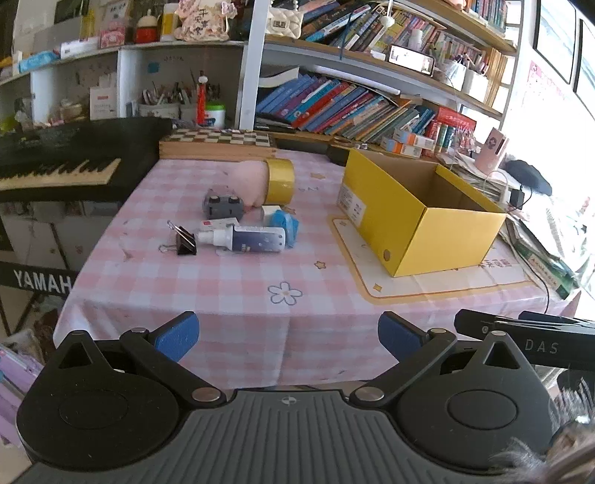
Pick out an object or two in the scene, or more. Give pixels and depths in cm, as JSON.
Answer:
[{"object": "pink-and-white checked tablecloth", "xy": [208, 294], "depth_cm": 30.3}, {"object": "light-blue crumpled packet", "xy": [286, 223], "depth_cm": 38.5}, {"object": "small grey blocky gadget", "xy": [222, 206], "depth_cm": 40.3}, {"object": "black metal binder clip", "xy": [185, 240], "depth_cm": 34.8}]

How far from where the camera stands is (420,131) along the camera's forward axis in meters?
0.853

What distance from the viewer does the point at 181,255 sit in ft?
1.139

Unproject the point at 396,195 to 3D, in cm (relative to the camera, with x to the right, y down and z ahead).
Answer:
(15.1, -7.2, 35.9)

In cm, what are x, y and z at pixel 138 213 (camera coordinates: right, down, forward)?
(-24.4, -5.7, 40.9)

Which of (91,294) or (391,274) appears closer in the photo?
(91,294)

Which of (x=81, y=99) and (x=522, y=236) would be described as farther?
(x=81, y=99)

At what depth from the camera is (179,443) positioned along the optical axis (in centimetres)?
4.2

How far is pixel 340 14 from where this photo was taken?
58.2cm

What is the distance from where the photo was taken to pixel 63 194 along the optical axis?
448 millimetres

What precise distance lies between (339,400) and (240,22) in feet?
2.846

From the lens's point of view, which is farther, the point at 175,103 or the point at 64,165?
the point at 175,103

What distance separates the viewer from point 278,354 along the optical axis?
34.6cm

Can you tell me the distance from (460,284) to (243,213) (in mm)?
371

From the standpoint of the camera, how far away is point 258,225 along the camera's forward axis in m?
0.433

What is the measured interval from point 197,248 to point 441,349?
33.6cm

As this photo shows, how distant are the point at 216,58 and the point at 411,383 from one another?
3.488ft

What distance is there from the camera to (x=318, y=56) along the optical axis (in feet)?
2.258
